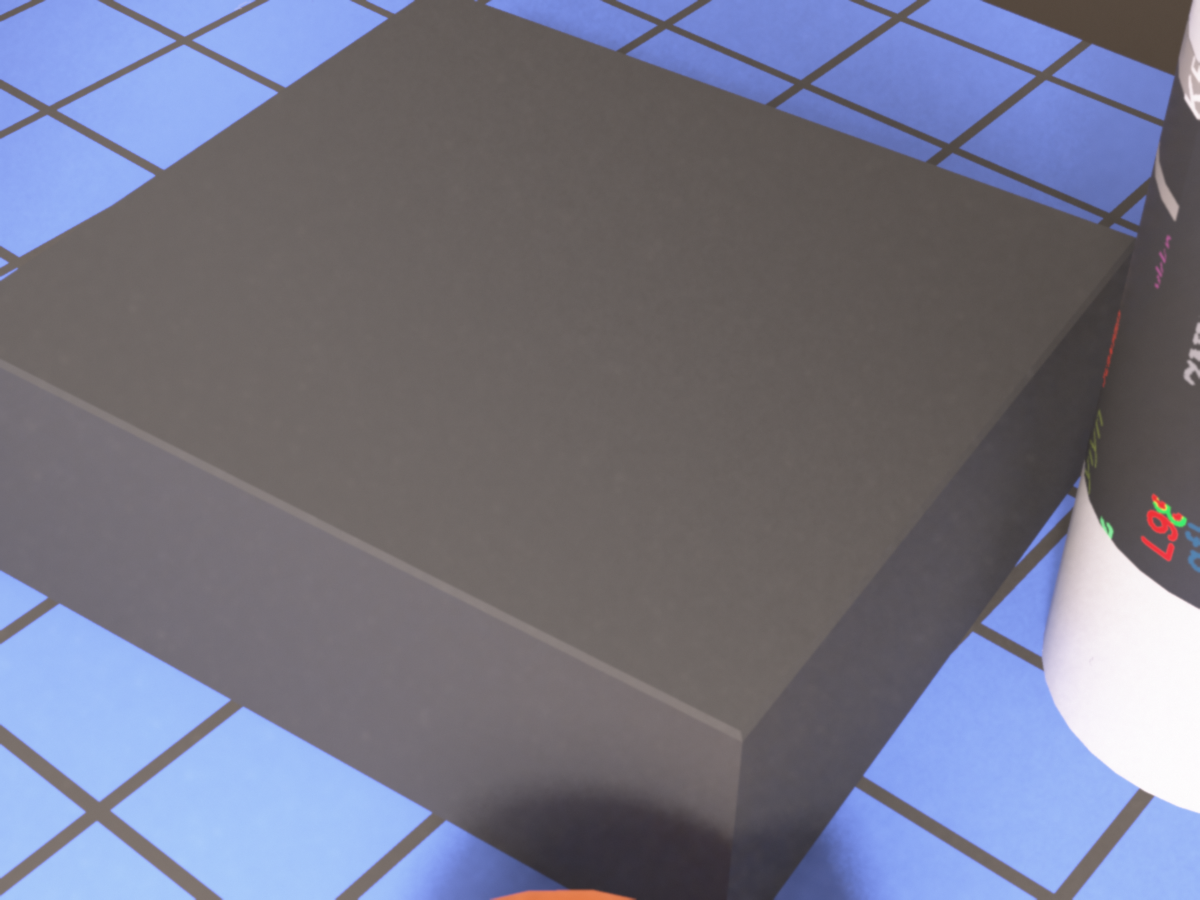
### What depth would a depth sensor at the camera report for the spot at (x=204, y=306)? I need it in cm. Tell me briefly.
31.6 centimeters, roughly.

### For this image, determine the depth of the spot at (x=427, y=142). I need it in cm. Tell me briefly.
35.1 centimeters or so.

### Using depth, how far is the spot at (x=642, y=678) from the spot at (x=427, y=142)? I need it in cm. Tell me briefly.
Around 12.7 centimeters.

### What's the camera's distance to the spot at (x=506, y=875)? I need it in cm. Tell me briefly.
Close to 30.0 centimeters.

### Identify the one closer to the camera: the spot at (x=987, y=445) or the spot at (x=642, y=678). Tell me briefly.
Looks like the spot at (x=642, y=678).

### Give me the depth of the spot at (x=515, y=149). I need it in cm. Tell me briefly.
Around 35.0 centimeters.

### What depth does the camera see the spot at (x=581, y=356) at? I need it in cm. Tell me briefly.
Approximately 30.9 centimeters.

